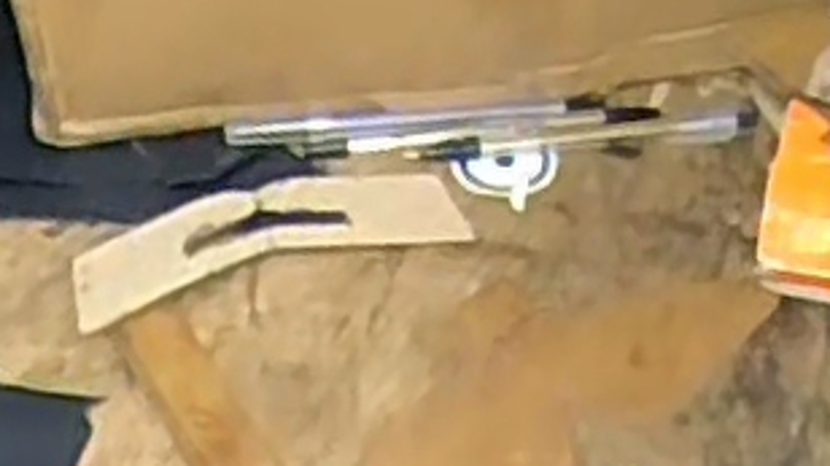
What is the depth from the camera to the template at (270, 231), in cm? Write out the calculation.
Edge pixels: (72, 284), (451, 190)
Physical size across the view ≈ 13.9 cm
Size in the image = √((451 - 72)² + (284 - 190)²) = 390 px
Focal length ≈ 1600 px
Depth = focal length × physical size / size in the image = 1600 × 13.9 / 390 = 57.0 cm
